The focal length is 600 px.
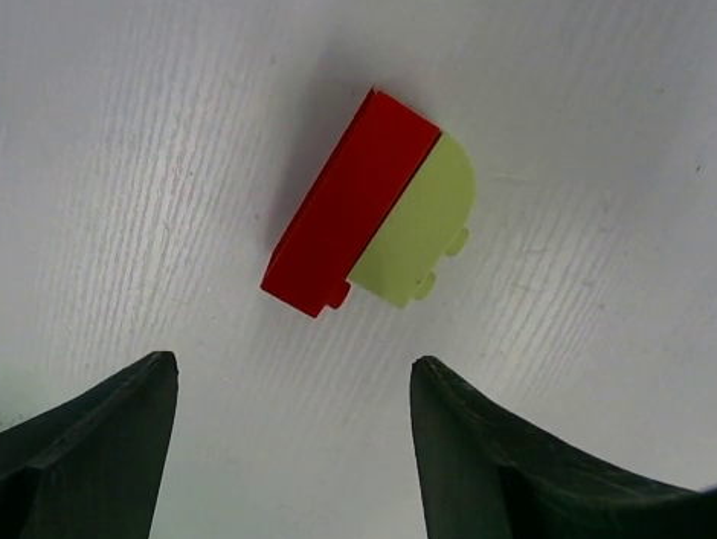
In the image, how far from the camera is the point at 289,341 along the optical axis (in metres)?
0.210

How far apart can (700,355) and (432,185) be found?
4.94 inches

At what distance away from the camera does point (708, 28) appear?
17.9 centimetres

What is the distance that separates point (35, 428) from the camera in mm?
90

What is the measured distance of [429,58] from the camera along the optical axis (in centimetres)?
18.0

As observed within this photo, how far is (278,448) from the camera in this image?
226 mm

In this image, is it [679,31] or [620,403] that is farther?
[620,403]

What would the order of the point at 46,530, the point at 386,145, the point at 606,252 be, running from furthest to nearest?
the point at 606,252 → the point at 386,145 → the point at 46,530

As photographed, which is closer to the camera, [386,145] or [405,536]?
[386,145]

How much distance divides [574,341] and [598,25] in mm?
101

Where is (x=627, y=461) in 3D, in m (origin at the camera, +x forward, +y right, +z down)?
(0.231, 0.102, 0.073)

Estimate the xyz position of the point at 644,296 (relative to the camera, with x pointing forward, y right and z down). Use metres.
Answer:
(0.207, 0.096, 0.010)

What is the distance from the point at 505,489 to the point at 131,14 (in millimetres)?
165

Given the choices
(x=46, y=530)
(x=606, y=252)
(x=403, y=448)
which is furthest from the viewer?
(x=403, y=448)

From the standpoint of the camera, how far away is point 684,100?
18.6cm

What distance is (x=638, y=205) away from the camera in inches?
7.73

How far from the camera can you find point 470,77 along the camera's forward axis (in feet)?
0.597

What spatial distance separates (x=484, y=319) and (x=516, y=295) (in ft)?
0.044

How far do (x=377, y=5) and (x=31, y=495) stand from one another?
154 mm

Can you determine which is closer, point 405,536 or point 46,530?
point 46,530

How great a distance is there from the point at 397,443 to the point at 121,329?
111mm

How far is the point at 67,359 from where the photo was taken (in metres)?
0.211

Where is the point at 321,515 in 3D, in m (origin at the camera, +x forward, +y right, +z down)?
(0.237, -0.015, 0.100)
